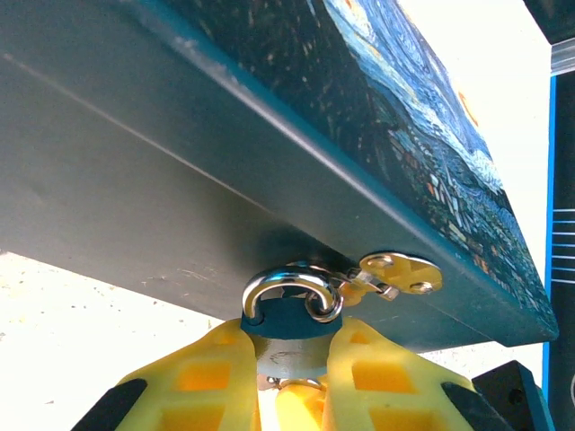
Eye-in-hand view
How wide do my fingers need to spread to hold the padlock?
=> 2.5 centimeters
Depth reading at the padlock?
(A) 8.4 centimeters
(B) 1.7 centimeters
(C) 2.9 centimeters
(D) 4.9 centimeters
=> (A) 8.4 centimeters
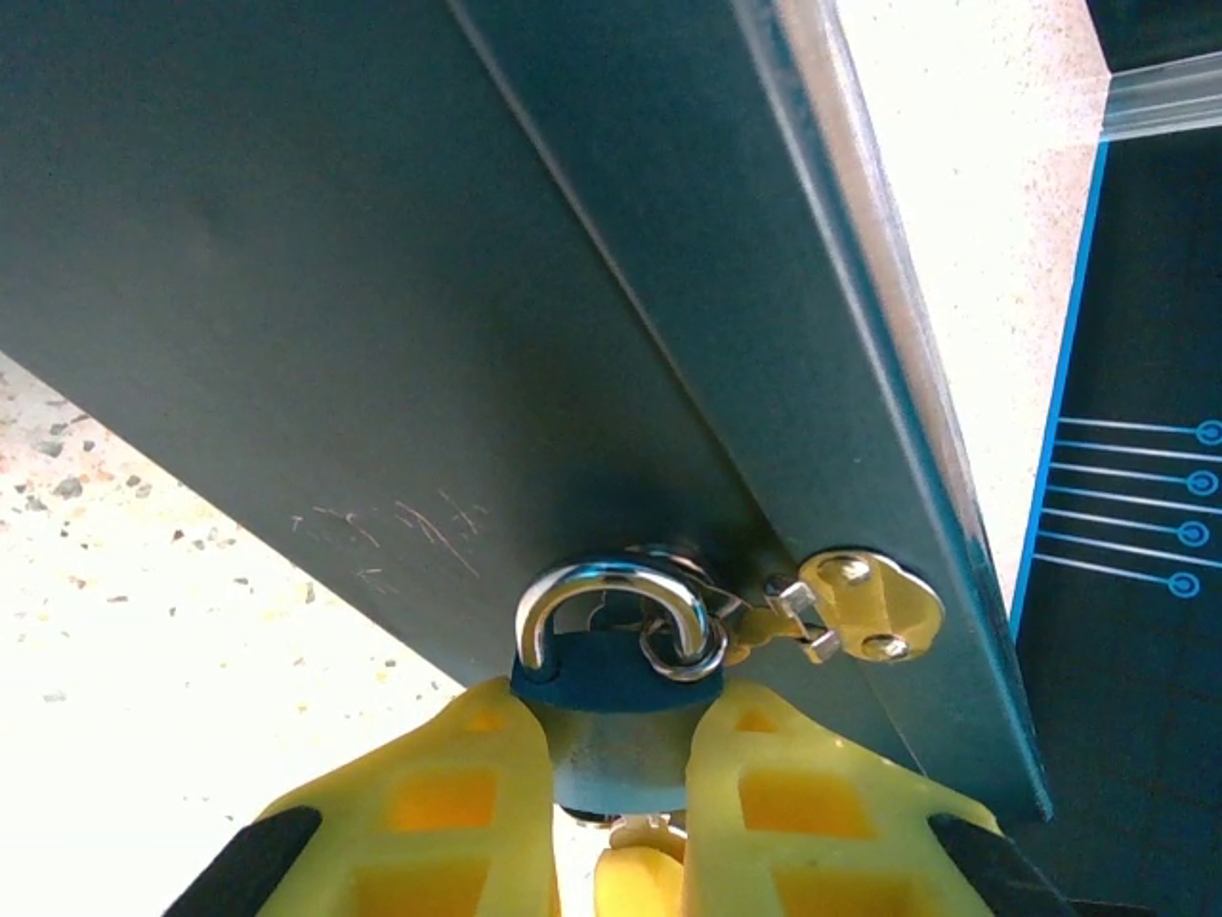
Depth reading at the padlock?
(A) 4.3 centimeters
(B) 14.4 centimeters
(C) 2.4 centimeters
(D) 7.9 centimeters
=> (D) 7.9 centimeters
